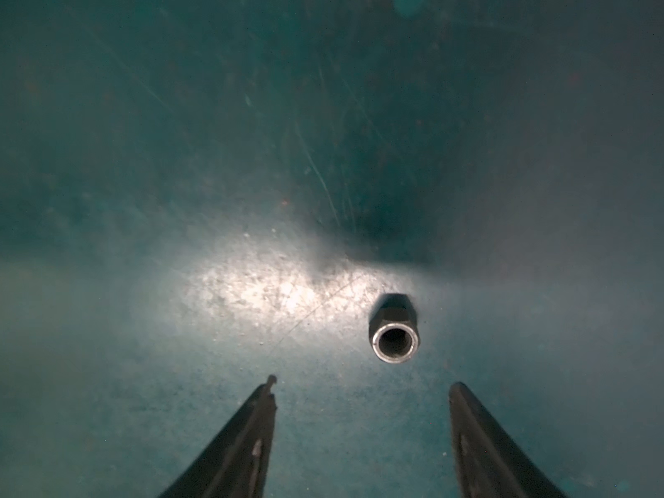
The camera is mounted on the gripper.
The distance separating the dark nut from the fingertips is four centimetres.
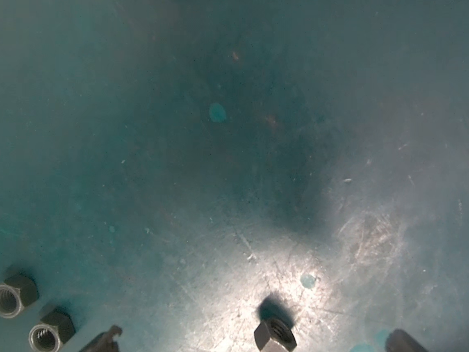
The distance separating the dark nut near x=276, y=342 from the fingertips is six centimetres.
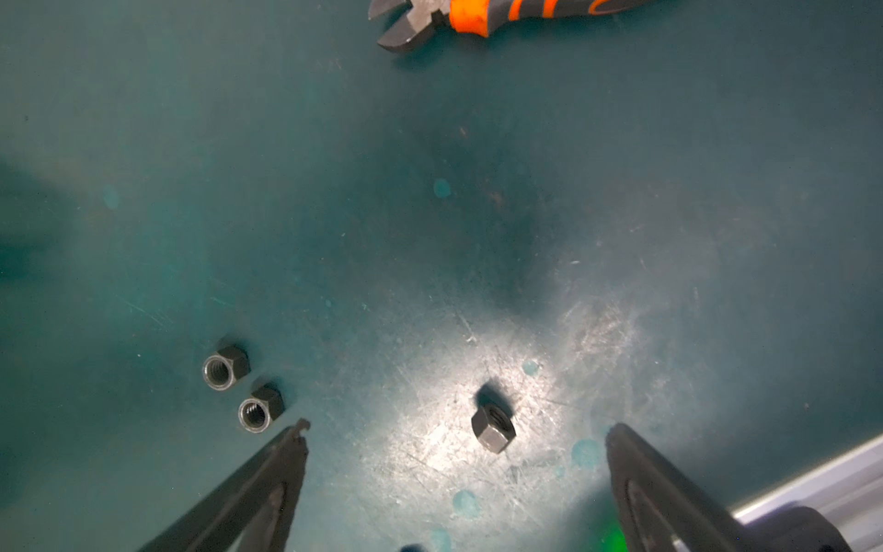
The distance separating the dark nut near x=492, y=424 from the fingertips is seven centimetres.
